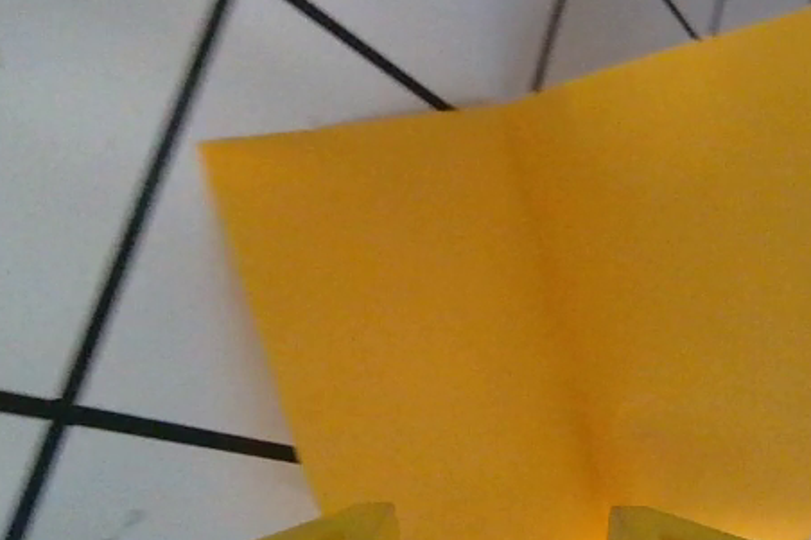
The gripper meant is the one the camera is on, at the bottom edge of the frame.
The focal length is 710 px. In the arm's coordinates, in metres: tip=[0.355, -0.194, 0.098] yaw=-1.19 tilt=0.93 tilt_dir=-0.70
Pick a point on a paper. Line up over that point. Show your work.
Paper: at (598, 293)
Spot straight below the gripper: (184, 421)
Error right in the image: about 0.110 m
Error up in the image: about 0.022 m
Image right, in the arm's axes = (cos(yaw), sin(yaw)) = (cos(-1.19), sin(-1.19)) = (0.372, -0.928)
Image up, in the arm's axes = (-sin(yaw), cos(yaw)) = (0.928, 0.372)
Move = error right * image right + error up * image up = 0.110 * (0.372, -0.928) + 0.022 * (0.928, 0.372) = (0.061, -0.094) m
Target = tip + move = (0.355, -0.194) + (0.061, -0.094) = (0.416, -0.288) m
Distance to move = sqrt(0.061^2 + (-0.094)^2) = 0.112 m
Already lined up (within 0.02 m)? 0.112 >= 0.02, so no
